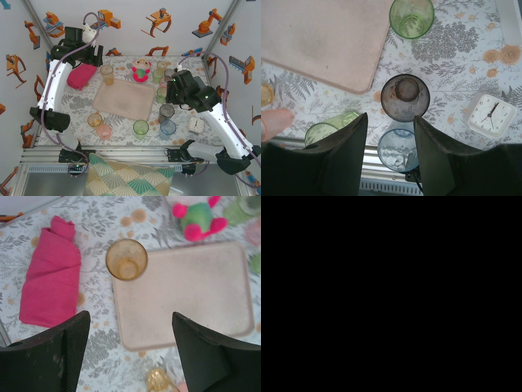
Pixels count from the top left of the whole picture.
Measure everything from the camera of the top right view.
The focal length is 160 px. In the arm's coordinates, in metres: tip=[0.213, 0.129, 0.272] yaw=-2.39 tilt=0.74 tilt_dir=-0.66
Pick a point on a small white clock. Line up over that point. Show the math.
Small white clock: pixel (491, 116)
Going straight down, the gripper lands at: (406, 90)
Offset right in the image ≈ 0.196 m
Offset up in the image ≈ -0.051 m
Image right, in the arm's axes = (cos(yaw), sin(yaw)) = (cos(-2.39), sin(-2.39)) = (-0.731, -0.683)
Image up, in the arm's axes = (-sin(yaw), cos(yaw)) = (0.683, -0.731)
Move = offset right × image right + offset up × image up = 0.196 × (-0.731, -0.683) + (-0.051) × (0.683, -0.731) = (-0.178, -0.097) m
Target = tip + move = (0.213, 0.129) + (-0.178, -0.097) = (0.035, 0.032) m
Distance to move = √((-0.178)² + (-0.097)²) = 0.203 m
Lined up before moving (within 0.02 m)? 0.203 ≥ 0.02, so no
